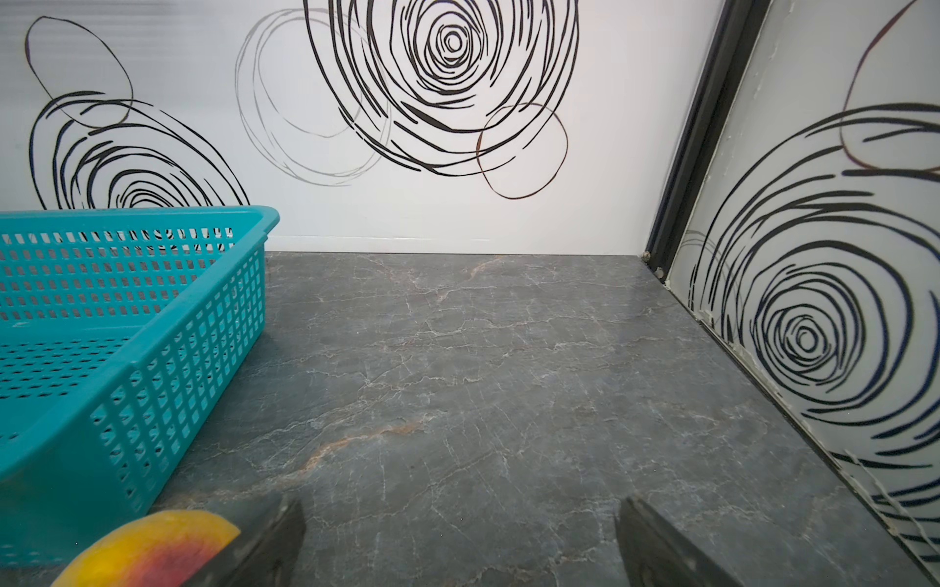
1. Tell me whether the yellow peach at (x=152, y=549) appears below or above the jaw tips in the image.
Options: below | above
below
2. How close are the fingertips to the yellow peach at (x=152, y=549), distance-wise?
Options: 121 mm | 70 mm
121 mm
